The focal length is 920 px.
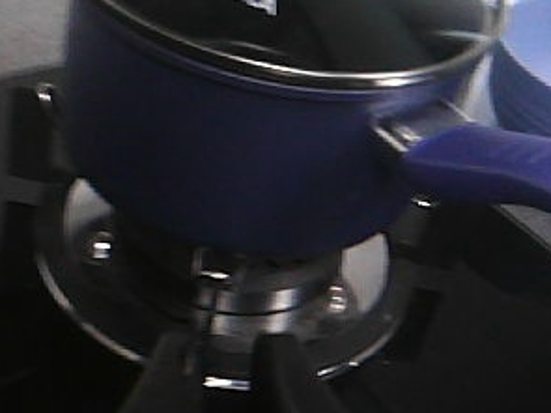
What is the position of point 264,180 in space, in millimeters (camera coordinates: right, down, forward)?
(-4, -9, 310)

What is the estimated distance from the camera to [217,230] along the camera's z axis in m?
0.325

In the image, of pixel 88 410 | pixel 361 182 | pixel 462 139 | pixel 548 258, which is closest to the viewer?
pixel 88 410

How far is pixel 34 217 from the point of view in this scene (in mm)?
410

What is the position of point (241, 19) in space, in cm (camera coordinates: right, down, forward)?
(-1.1, -6.0, 29.3)

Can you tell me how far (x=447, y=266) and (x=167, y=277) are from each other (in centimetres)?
14.1

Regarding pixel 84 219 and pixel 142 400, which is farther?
pixel 84 219

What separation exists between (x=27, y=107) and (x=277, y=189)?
0.138 meters

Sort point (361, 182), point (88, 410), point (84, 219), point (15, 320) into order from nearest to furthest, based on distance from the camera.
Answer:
point (88, 410)
point (361, 182)
point (15, 320)
point (84, 219)

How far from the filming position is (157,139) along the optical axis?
1.023 ft

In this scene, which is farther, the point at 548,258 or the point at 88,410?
the point at 548,258

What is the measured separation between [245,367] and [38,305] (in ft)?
0.302

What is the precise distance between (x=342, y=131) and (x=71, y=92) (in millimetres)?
108

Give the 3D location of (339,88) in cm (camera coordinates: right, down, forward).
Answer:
(2.0, -3.6, 28.4)

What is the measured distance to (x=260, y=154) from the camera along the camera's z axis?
303 mm

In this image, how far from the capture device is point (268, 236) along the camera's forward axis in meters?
0.327

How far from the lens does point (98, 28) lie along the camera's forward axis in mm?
306

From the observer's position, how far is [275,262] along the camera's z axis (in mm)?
366

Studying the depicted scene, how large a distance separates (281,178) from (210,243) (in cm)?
4.0

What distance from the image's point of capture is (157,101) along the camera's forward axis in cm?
30.3

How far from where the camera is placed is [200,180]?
0.314m

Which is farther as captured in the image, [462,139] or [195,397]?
[462,139]

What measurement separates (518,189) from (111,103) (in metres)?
0.141
